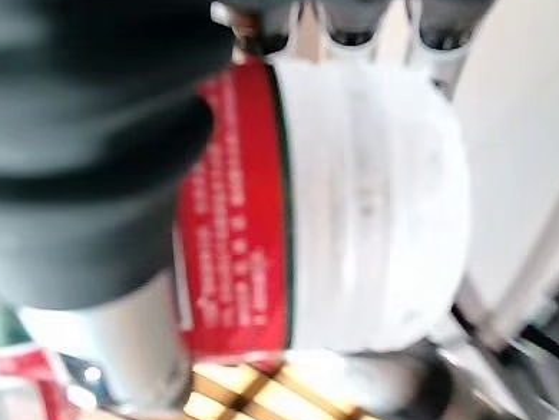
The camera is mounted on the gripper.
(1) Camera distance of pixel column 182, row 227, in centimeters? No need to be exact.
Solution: 9 cm
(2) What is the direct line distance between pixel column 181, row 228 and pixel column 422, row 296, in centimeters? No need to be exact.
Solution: 5 cm
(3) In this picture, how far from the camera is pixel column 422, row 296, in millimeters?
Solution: 98 mm
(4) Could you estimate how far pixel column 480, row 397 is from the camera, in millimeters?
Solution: 266 mm
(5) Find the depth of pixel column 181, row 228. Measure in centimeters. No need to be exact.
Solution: 9 cm
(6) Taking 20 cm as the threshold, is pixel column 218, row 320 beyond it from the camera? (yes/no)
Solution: no
